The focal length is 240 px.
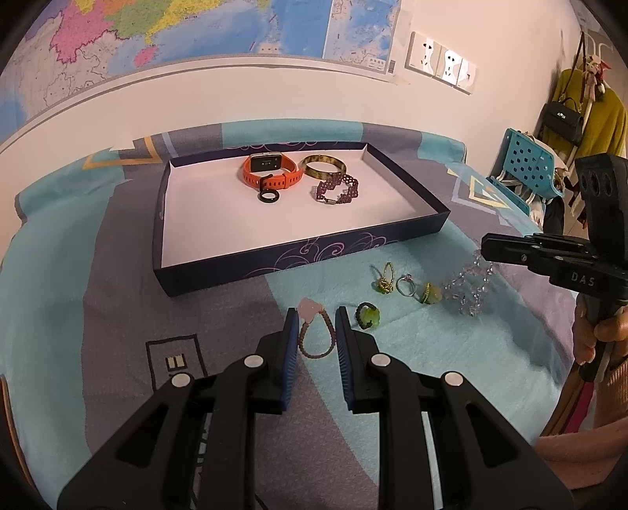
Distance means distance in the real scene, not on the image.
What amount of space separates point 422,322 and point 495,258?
81 mm

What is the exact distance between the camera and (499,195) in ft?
1.319

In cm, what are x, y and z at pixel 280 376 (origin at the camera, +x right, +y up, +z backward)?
(-1.2, -4.1, -7.3)

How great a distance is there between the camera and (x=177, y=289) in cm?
15.5

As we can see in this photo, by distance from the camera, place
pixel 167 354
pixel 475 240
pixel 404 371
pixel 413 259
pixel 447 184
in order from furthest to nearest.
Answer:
pixel 447 184
pixel 475 240
pixel 413 259
pixel 167 354
pixel 404 371

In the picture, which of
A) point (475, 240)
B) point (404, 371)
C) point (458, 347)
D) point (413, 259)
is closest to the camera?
point (404, 371)

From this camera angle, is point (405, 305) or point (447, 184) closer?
point (405, 305)

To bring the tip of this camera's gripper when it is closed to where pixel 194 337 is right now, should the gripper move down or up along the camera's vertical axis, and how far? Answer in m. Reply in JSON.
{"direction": "down", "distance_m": 0.022}

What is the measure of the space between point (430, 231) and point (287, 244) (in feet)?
0.569

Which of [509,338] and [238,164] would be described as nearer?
[509,338]

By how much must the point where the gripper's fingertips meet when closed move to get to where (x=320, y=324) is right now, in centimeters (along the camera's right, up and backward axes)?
(0.4, -1.5, -3.5)

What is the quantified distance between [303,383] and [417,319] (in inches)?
4.07

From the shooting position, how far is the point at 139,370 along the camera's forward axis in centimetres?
11.3

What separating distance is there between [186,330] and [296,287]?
3.49 inches

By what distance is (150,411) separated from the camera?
0.155ft

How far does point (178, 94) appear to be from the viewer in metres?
0.250

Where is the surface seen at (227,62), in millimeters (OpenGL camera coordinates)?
(-126, 274, -249)

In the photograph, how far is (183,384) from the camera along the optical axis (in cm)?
6.1

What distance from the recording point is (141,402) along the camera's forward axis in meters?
0.098

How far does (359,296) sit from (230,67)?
349 mm

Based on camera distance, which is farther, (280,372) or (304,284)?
(304,284)

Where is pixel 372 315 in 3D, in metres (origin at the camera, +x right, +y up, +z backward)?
(0.041, -0.045, -0.166)

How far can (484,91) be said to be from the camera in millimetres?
434

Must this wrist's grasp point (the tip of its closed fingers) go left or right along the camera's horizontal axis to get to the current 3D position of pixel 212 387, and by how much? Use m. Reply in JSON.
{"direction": "left", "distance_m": 0.035}

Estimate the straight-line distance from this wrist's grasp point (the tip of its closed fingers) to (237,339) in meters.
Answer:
0.058

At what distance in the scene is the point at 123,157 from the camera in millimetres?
254

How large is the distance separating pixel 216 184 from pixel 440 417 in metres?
0.288
